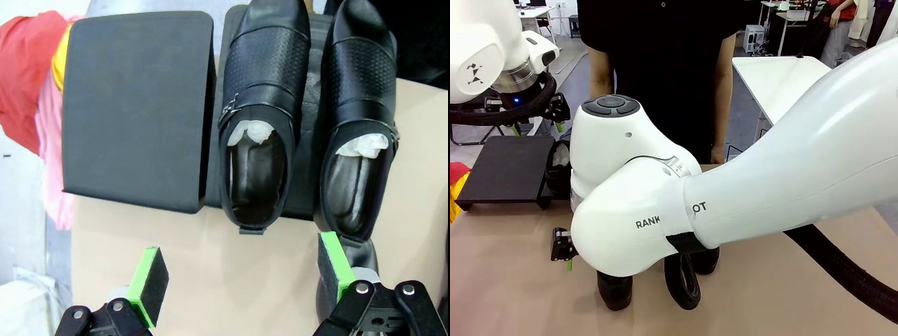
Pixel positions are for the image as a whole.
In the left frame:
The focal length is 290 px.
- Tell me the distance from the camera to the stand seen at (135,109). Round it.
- 0.35 m.
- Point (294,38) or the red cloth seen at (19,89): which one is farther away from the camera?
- The red cloth seen at (19,89).
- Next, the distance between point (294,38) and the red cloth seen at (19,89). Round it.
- 0.75 m.
